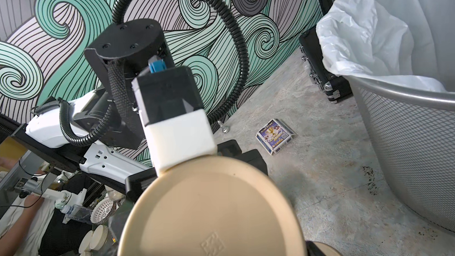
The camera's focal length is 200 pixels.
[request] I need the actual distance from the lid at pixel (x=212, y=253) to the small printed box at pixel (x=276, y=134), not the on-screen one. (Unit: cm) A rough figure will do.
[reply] 51 cm
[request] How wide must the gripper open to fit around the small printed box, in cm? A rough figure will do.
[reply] 8 cm
